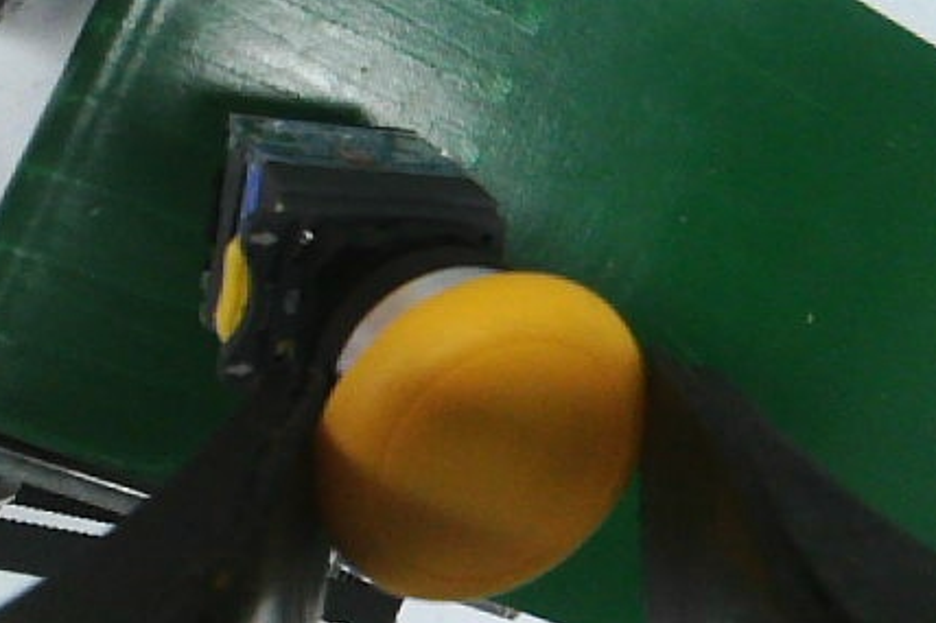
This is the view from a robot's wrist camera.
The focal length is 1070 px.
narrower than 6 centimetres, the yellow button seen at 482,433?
Yep.
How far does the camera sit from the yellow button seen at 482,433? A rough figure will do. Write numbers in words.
Twelve centimetres.
